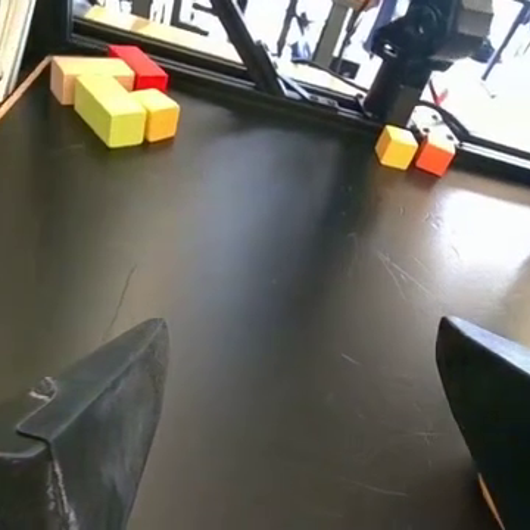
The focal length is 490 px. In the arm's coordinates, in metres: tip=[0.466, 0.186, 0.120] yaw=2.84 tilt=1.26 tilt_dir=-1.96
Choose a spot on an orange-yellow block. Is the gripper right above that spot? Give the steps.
Orange-yellow block: pixel (396, 146)
Where the gripper would land: below the picture
Gap right in the picture ≈ 0.149 m
Gap up in the picture ≈ 0.386 m
Picture right, in the arm's axes = (cos(yaw), sin(yaw)) = (cos(2.84), sin(2.84)) = (-0.955, 0.297)
Picture up, in the arm's axes = (-sin(yaw), cos(yaw)) = (-0.297, -0.955)
Move = gap right × picture right + gap up × picture up = 0.149 × (-0.955, 0.297) + 0.386 × (-0.297, -0.955) = (-0.257, -0.324) m
New position = tip + move = (0.466, 0.186) + (-0.257, -0.324) = (0.209, -0.138) m
Length of the move = √((-0.257)² + (-0.324)²) = 0.414 m
Lined up (within 0.02 m)? 0.414 ≥ 0.02, so no
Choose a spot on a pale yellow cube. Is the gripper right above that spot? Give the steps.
Pale yellow cube: pixel (112, 112)
Where the gripper would land: below the picture
Gap right in the picture ≈ -0.110 m
Gap up in the picture ≈ 0.279 m
Picture right, in the arm's axes = (cos(yaw), sin(yaw)) = (cos(2.84), sin(2.84)) = (-0.955, 0.297)
Picture up, in the arm's axes = (-sin(yaw), cos(yaw)) = (-0.297, -0.955)
Move = gap right × picture right + gap up × picture up = -0.110 × (-0.955, 0.297) + 0.279 × (-0.297, -0.955) = (0.022, -0.299) m
New position = tip + move = (0.466, 0.186) + (0.022, -0.299) = (0.488, -0.113) m
Length of the move = √(0.022² + (-0.299)²) = 0.300 m
Lined up (within 0.02 m)? 0.300 ≥ 0.02, so no
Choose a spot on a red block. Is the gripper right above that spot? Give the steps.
Red block: pixel (150, 78)
Where the gripper would land: below the picture
Gap right in the picture ≈ -0.097 m
Gap up in the picture ≈ 0.363 m
Picture right, in the arm's axes = (cos(yaw), sin(yaw)) = (cos(2.84), sin(2.84)) = (-0.955, 0.297)
Picture up, in the arm's axes = (-sin(yaw), cos(yaw)) = (-0.297, -0.955)
Move = gap right × picture right + gap up × picture up = -0.097 × (-0.955, 0.297) + 0.363 × (-0.297, -0.955) = (-0.015, -0.375) m
New position = tip + move = (0.466, 0.186) + (-0.015, -0.375) = (0.451, -0.189) m
Length of the move = √((-0.015)² + (-0.375)²) = 0.375 m
Lined up (within 0.02 m)? 0.375 ≥ 0.02, so no
